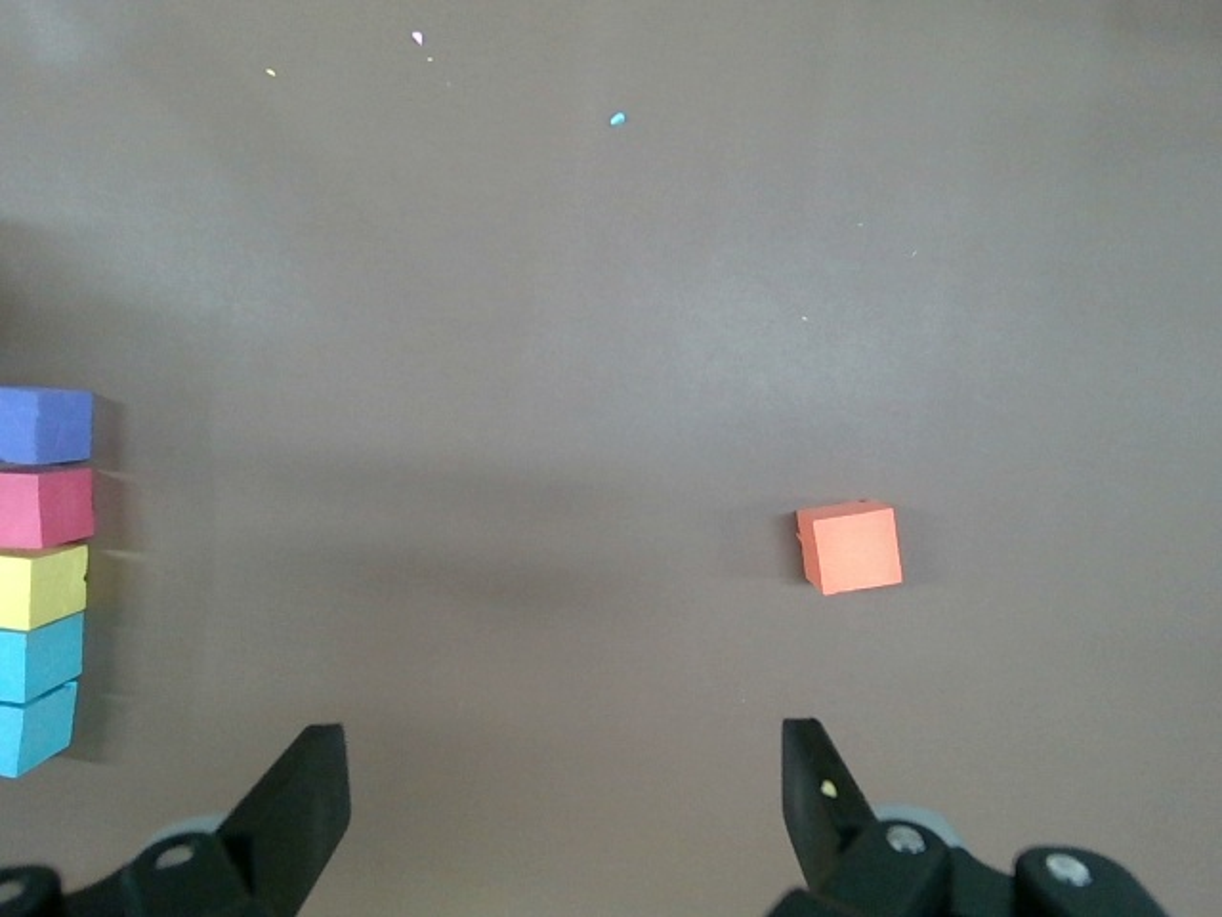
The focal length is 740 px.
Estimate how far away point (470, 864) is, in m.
0.66
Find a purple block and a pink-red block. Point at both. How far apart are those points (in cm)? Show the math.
Purple block: pixel (44, 421), depth ~ 58.8 cm
Pink-red block: pixel (44, 505), depth ~ 59.1 cm
Offset in the image plane ~ 6.8 cm
Depth offset = 59.1 - 58.8 = 0.3 cm
Straight-line distance = sqrt(offset in the image plane**2 + depth offset**2) = sqrt(6.8**2 + 0.3**2) = 6.8 cm
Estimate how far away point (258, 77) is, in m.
0.60
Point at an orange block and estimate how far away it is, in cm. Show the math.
Pixel: (850, 543)
Opposite edges: (803, 553), (895, 540)
Size in the image = sqrt((895 - 803)**2 + (553 - 540)**2) = 93 px
True size ~ 7.0 cm
Distance from the camera = focal length * true size / size in the image = 740 * 7.0 / 93 = 55.7 cm
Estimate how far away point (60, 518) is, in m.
0.61
